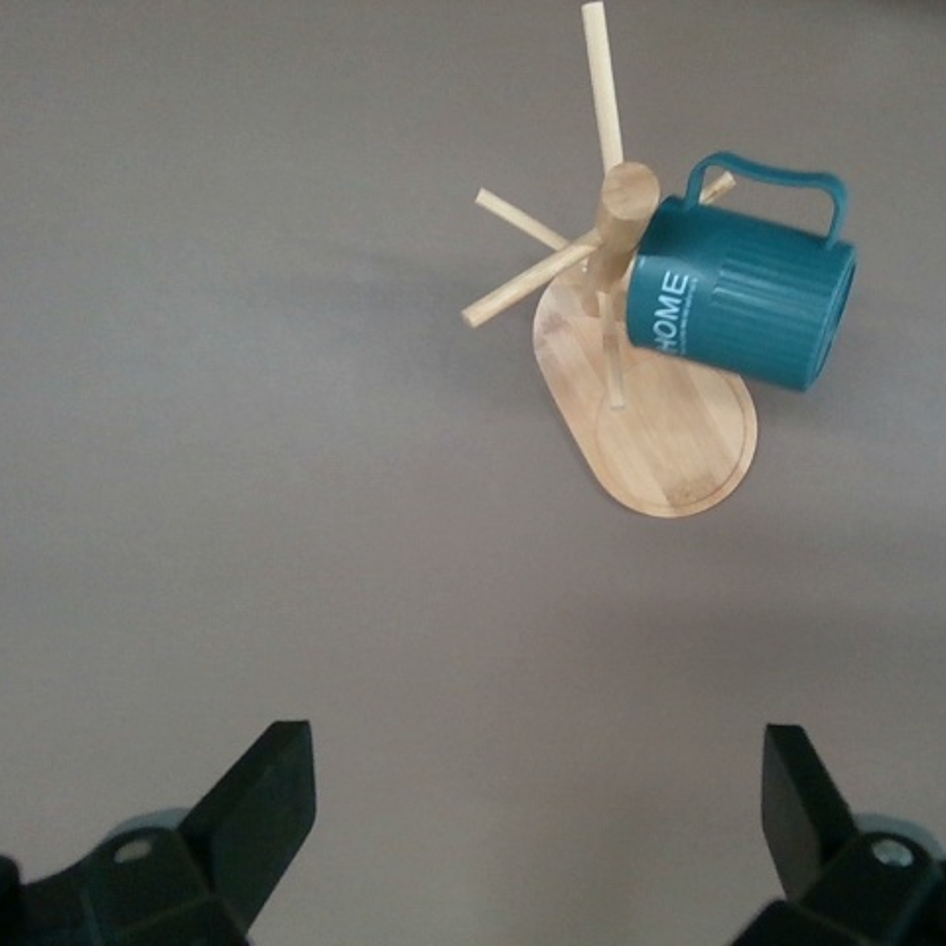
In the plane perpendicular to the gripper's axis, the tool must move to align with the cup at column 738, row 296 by 2.9 in right and 4.9 in up.
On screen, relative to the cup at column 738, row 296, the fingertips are lower.
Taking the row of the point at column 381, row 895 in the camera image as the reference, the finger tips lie above it.
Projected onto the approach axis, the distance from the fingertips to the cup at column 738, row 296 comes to 6.7 in.
